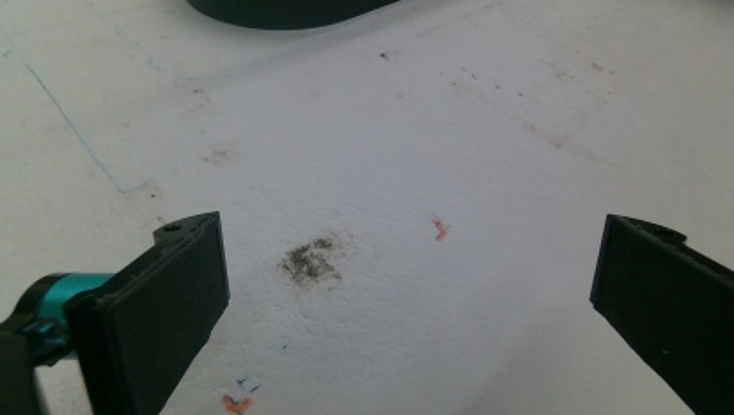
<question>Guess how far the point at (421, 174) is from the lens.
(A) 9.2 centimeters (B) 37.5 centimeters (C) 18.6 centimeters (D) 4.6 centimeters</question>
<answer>C</answer>
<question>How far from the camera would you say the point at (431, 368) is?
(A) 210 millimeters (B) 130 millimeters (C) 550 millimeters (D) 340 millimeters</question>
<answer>B</answer>
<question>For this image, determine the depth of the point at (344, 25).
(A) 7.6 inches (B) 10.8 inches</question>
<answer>B</answer>
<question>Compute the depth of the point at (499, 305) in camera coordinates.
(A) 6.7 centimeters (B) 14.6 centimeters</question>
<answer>B</answer>
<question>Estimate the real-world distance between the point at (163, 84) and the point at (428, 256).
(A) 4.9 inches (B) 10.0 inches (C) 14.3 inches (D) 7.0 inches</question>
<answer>D</answer>
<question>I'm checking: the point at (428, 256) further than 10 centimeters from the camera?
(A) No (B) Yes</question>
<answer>B</answer>
